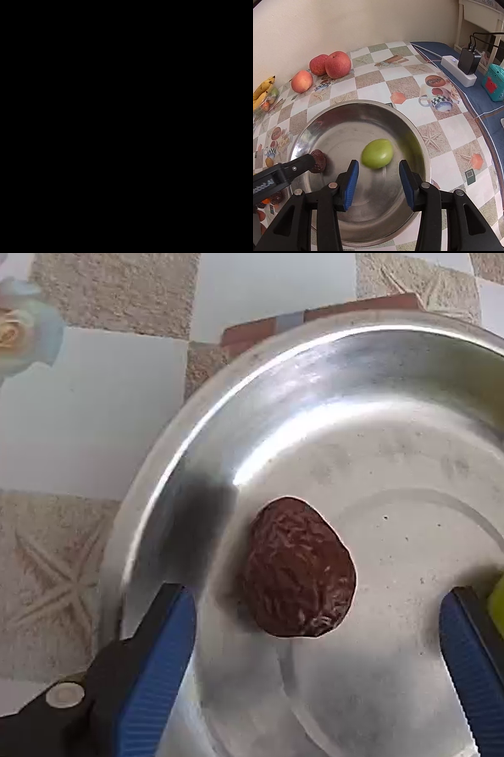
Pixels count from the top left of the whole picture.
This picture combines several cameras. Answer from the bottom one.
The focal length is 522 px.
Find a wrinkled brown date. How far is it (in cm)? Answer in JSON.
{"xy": [296, 580], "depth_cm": 14.9}
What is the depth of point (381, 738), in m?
0.170
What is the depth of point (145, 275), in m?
0.185
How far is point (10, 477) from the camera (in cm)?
15.0
